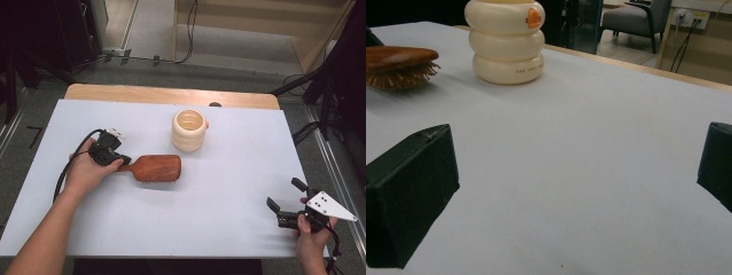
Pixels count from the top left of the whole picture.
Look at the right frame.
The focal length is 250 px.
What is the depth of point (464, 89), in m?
0.326
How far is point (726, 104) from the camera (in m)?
0.326
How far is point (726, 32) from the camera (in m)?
1.243
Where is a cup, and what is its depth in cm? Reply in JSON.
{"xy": [506, 39], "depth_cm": 30.8}
